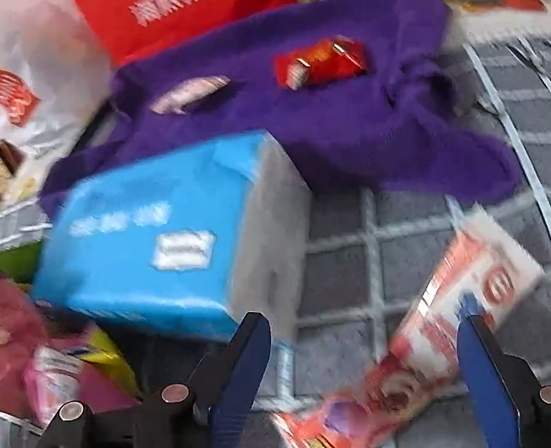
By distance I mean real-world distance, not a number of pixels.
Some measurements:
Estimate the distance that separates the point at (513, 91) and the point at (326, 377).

19.2 centimetres

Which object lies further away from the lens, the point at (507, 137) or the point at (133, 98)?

the point at (133, 98)

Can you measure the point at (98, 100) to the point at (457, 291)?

49.0 centimetres

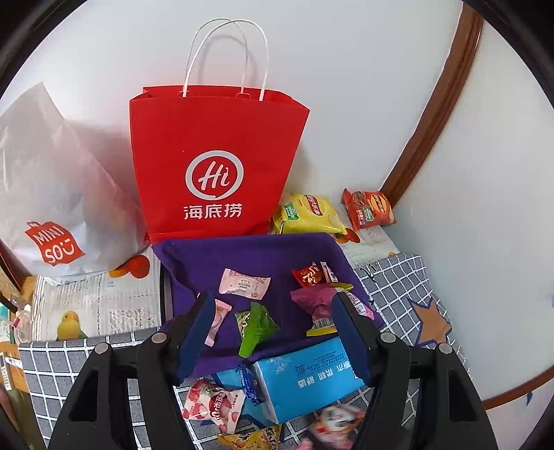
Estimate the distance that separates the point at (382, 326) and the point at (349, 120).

44.3 centimetres

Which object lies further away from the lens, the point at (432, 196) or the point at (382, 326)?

the point at (432, 196)

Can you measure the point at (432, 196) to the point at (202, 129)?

64.2 centimetres

